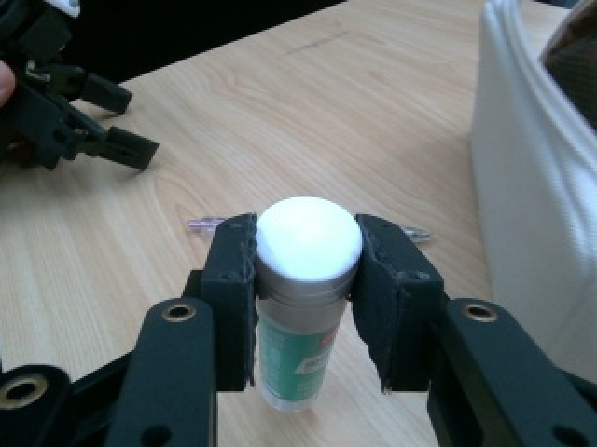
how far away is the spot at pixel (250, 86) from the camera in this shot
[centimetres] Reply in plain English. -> From the lens, the spot at pixel (250, 86) is about 38.5 centimetres away.
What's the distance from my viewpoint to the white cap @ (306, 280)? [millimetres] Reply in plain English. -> The depth of the white cap @ (306, 280) is 88 millimetres.
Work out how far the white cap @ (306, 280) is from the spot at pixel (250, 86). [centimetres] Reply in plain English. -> The vector from the white cap @ (306, 280) to the spot at pixel (250, 86) has a length of 33.3 centimetres.
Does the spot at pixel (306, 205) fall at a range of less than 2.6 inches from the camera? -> No
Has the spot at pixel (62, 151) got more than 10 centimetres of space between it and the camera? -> Yes
